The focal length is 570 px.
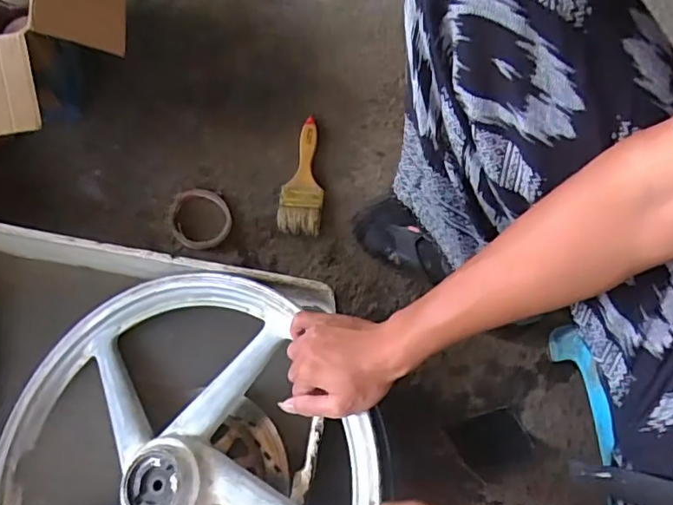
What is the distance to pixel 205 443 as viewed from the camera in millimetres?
584

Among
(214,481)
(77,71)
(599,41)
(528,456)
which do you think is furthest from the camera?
(77,71)

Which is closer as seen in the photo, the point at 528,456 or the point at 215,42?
the point at 528,456

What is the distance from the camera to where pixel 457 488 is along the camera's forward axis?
0.67 metres

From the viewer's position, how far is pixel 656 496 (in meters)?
0.43

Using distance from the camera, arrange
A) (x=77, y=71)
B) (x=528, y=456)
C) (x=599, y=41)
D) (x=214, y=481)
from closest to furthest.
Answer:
(x=599, y=41) < (x=214, y=481) < (x=528, y=456) < (x=77, y=71)

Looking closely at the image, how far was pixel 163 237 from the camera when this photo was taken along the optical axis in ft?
2.50

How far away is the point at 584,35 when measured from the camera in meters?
0.37

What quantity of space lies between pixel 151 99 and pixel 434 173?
1.517ft

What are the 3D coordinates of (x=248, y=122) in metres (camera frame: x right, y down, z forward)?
(-0.129, -0.189, 0.823)

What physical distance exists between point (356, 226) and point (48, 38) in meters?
0.46

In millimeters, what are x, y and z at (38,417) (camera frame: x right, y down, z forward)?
(-350, 193, 654)

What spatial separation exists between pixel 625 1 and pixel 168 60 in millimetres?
618

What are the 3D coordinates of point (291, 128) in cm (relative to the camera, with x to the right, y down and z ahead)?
(-6.6, -18.2, 83.4)

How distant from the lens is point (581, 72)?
1.235 ft

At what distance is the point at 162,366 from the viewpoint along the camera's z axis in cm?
70.7

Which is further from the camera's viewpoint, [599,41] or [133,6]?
[133,6]

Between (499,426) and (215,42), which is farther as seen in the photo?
(215,42)

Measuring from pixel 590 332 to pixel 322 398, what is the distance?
238 millimetres

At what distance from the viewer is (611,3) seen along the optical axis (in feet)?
1.22

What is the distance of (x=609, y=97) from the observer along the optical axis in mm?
383

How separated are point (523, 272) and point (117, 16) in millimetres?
618

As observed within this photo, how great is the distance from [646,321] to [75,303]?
2.145ft
